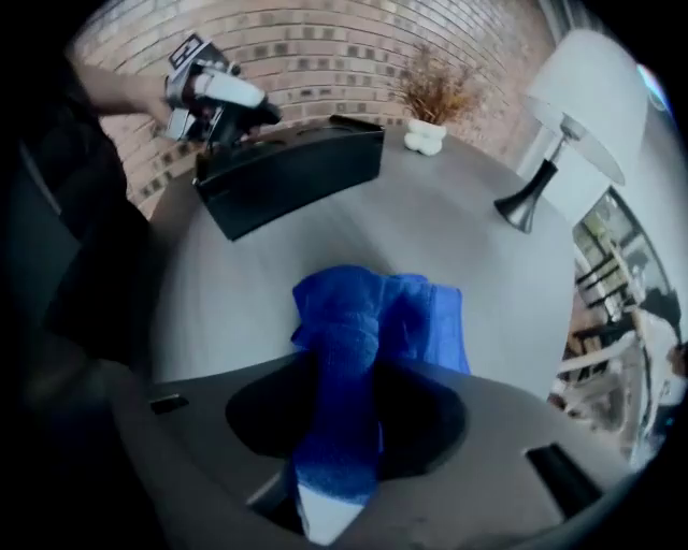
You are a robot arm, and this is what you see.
- Estimate depth: point <258, 248>. No need to be exact.
- approx. 18 centimeters
- More than 10 centimeters between the camera and point <476, 281>? Write 1 for yes and 0 for no.
- 1
- Between point <482, 272> and point <391, 206>, which is at greater depth?
- point <391, 206>
- In this picture, how far from the camera is point <350, 188>? No need to be exact.
- approx. 24 centimeters
- Tell me how far into the scene point <312, 211> sits, measured from the camera. No need to be exact.
- approx. 21 centimeters
- I'd like to know the distance between point <355, 129> and point <350, 188>. No need to be exact.
- approx. 9 centimeters
- If I'm looking through this camera, how far away is point <355, 129>? No need to be exact.
- approx. 20 centimeters
